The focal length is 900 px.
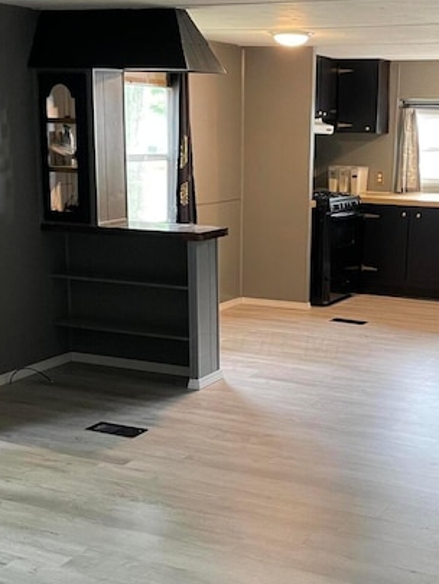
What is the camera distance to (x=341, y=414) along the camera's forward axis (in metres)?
5.17

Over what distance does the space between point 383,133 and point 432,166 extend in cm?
62

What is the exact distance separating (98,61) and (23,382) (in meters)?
2.05

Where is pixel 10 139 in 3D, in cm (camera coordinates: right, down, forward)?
(-128, -94, 574)

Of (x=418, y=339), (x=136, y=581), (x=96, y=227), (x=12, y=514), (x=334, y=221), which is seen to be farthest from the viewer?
(x=334, y=221)

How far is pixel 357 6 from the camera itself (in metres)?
5.08

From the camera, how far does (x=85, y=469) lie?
4.32 metres

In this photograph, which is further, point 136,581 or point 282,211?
point 282,211

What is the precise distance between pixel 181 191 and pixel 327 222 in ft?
5.96

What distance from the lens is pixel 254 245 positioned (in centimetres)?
839

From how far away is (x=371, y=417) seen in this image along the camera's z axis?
16.8 feet

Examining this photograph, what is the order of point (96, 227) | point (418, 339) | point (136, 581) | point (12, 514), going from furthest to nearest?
1. point (418, 339)
2. point (96, 227)
3. point (12, 514)
4. point (136, 581)

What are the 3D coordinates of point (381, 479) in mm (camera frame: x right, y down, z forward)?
(768, 888, 4175)

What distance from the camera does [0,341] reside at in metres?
5.78

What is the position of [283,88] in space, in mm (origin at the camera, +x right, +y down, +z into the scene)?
(578, -1802, 8098)

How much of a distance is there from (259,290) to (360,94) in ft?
7.18

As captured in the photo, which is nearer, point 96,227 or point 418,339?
point 96,227

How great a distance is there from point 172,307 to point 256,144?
2757 mm

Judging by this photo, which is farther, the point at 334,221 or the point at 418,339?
the point at 334,221

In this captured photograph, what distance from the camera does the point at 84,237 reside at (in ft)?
20.3

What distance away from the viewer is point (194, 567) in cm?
329

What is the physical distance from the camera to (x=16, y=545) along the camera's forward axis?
3500 mm

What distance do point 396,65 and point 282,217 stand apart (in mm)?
2164
